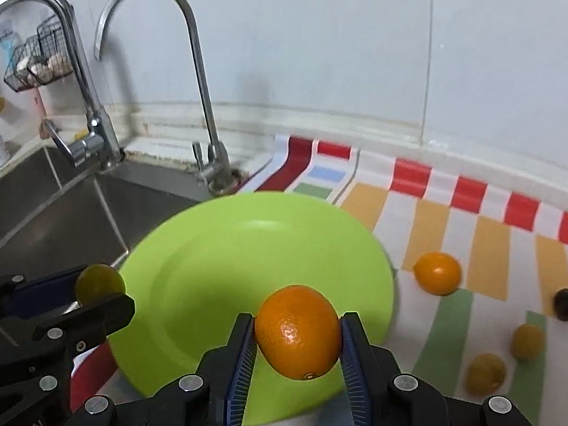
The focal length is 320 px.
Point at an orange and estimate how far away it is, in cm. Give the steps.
Position in the image: (296, 323)
Endpoints: (263, 355), (335, 311)
Size in the image = √((335 - 263)² + (355 - 311)²) = 84 px
Actual size ≈ 2.8 cm
Distance = focal length · actual size / size in the image = 320 · 2.8 / 84 = 10.7 cm
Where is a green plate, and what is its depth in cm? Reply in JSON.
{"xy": [212, 264], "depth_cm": 26.9}
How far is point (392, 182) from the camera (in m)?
0.35
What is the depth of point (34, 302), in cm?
12.1
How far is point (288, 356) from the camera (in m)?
0.10
